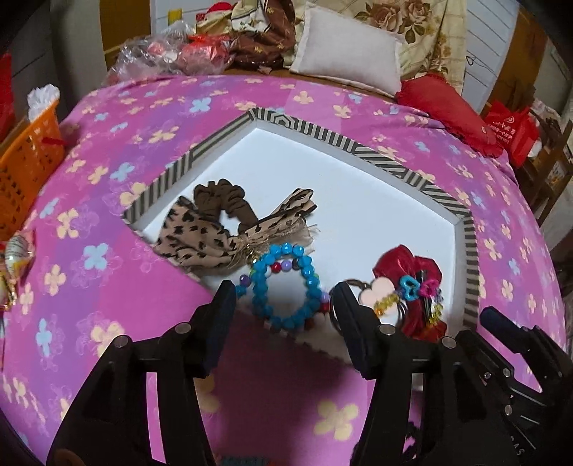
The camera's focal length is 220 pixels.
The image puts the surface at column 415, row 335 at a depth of 14.9 cm.
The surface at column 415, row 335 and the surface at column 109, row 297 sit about 27.2 cm from each other.
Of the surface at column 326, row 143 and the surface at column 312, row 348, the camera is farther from the surface at column 326, row 143.
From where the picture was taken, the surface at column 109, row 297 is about 15.0 cm away.
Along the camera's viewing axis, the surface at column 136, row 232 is 14.9 cm out.
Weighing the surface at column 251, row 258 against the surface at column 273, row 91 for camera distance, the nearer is the surface at column 251, row 258.
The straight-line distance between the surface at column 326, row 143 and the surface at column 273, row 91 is 23.8 cm.
